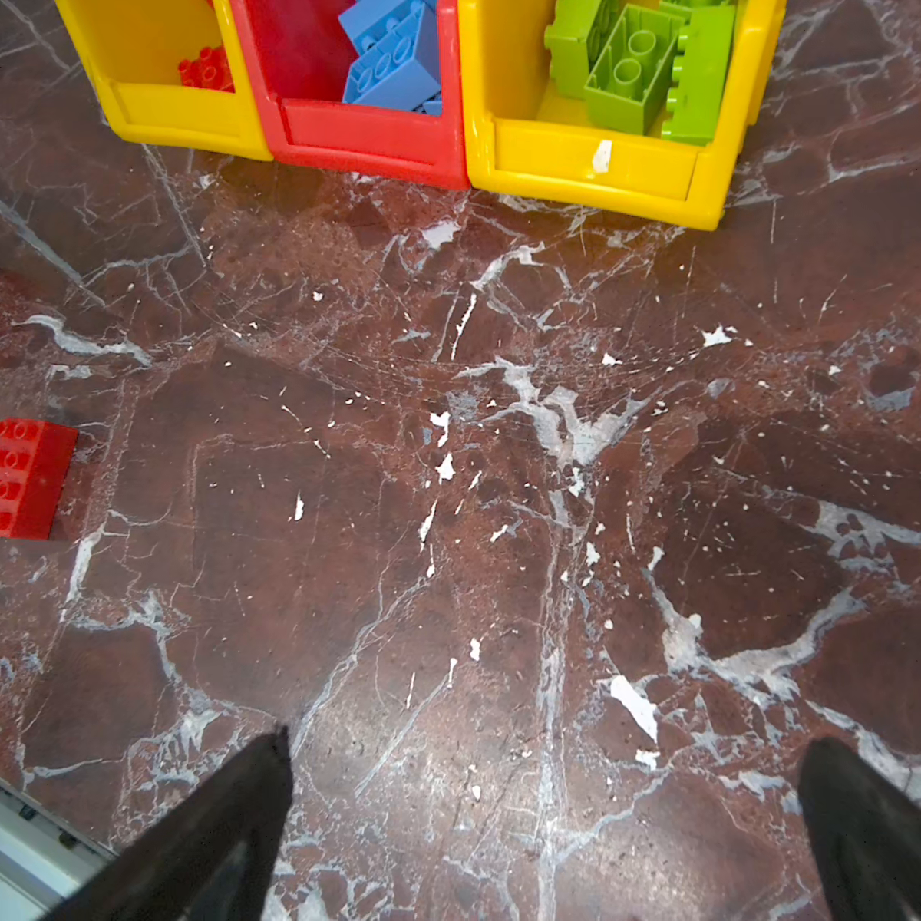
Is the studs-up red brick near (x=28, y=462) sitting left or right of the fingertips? Left.
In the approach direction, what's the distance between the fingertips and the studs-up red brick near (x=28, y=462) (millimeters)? 207 mm.
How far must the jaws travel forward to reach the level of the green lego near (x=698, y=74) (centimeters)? 21.8 cm.
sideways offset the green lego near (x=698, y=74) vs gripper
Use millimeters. 75 mm to the right.
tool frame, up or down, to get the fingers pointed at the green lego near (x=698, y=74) Up.
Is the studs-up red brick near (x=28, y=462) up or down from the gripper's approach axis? Down.
